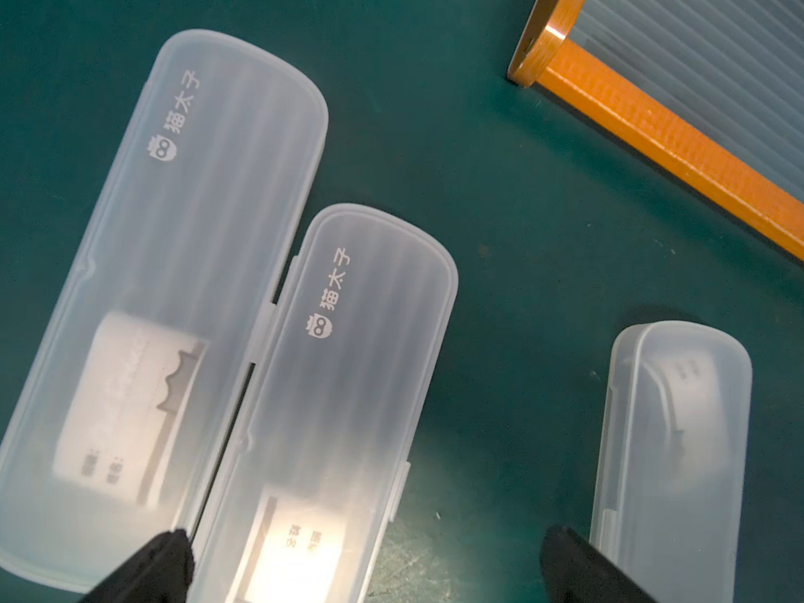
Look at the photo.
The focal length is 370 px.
> Forward distance along the approach axis, fingertips to the logo @ [321, 326]?
79 millimeters
> sideways offset the logo @ [321, 326] vs gripper
21 millimeters left
